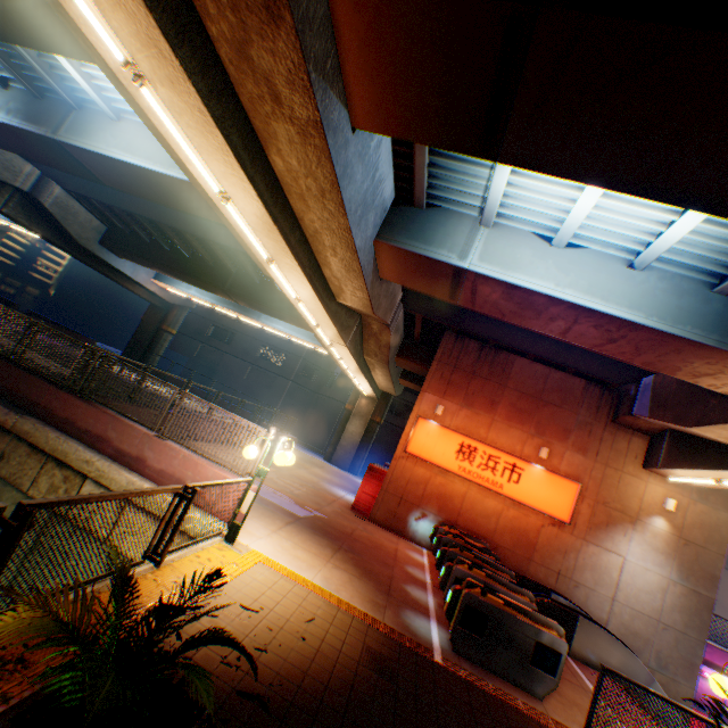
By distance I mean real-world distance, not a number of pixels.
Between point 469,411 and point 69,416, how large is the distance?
13.5 m

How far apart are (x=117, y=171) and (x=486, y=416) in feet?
53.8

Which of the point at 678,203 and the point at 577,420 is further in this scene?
the point at 577,420

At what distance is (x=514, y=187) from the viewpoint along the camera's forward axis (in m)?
8.05

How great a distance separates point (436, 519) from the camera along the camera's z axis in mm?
14633

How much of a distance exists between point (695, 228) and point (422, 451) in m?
11.0

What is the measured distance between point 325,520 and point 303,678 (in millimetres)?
7573

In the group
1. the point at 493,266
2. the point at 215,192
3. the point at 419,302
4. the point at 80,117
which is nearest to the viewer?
the point at 215,192

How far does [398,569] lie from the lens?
1018 centimetres

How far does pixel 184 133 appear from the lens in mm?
5922

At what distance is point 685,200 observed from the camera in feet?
16.6

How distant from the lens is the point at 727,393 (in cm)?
926

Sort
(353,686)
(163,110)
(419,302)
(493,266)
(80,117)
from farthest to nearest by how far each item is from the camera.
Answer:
(419,302) → (80,117) → (493,266) → (163,110) → (353,686)

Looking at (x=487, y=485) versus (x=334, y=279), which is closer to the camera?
(x=334, y=279)

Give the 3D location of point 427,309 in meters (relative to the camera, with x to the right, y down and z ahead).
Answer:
(2.95, -2.53, 17.02)

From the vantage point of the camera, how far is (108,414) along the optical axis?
29.1 ft

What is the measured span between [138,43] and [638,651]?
20455 mm

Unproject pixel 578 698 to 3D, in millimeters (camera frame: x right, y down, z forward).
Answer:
(4215, 6586, 7156)

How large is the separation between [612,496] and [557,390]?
4416 millimetres

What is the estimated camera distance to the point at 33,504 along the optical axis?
11.0 feet

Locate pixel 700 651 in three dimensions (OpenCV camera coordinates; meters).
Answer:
(11.54, 9.86, 12.50)

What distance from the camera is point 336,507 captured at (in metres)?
14.3

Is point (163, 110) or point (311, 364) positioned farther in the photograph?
point (311, 364)
